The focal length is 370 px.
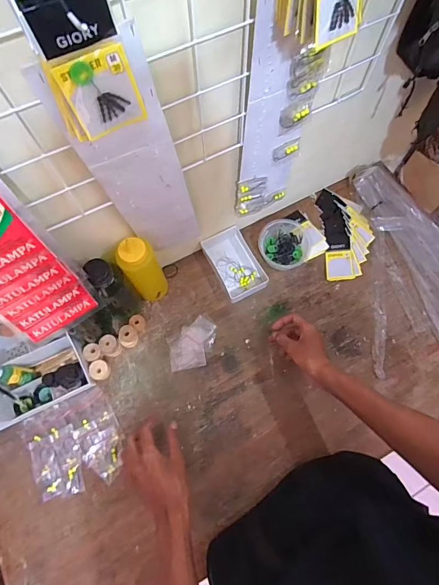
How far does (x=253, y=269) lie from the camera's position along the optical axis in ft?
2.452

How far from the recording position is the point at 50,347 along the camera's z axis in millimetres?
684

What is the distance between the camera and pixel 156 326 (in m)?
0.723

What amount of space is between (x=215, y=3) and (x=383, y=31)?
266mm

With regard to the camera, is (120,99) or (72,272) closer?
(120,99)

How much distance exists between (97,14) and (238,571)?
617 mm

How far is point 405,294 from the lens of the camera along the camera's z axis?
721 millimetres

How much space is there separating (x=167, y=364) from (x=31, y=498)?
11.66 inches

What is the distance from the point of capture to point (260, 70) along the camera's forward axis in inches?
15.21

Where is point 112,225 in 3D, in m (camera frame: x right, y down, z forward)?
(-0.158, -0.101, 0.545)

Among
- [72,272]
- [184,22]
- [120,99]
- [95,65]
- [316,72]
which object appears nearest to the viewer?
[95,65]

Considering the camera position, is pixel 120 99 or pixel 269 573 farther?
pixel 269 573

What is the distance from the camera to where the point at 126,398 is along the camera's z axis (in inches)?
26.82

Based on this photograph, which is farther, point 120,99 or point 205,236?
point 205,236

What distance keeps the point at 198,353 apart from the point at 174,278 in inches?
6.25

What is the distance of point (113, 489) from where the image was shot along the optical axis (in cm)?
64.0

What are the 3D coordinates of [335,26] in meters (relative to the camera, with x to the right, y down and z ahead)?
(0.102, -0.233, 0.302)

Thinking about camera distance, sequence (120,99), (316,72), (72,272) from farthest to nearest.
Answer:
(72,272), (316,72), (120,99)

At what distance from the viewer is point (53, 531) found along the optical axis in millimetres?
620

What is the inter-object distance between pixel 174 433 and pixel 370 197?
603 millimetres

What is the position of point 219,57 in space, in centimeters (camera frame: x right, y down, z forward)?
(0.0, -24.7, 36.6)

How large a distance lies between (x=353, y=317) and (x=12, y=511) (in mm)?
671

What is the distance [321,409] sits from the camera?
665 mm
